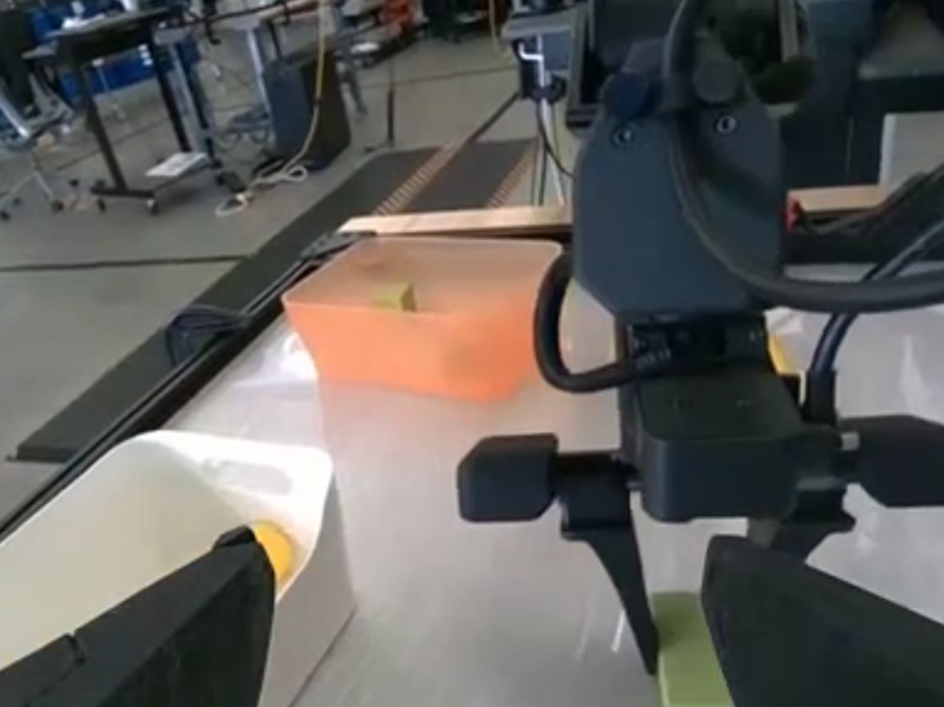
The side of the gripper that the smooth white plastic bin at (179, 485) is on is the left.
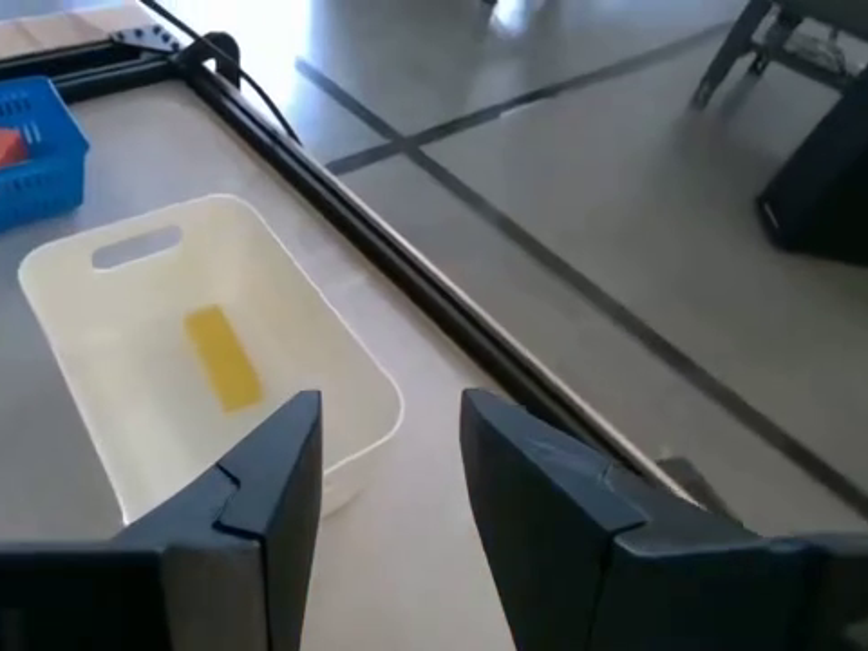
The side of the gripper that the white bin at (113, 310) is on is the left.
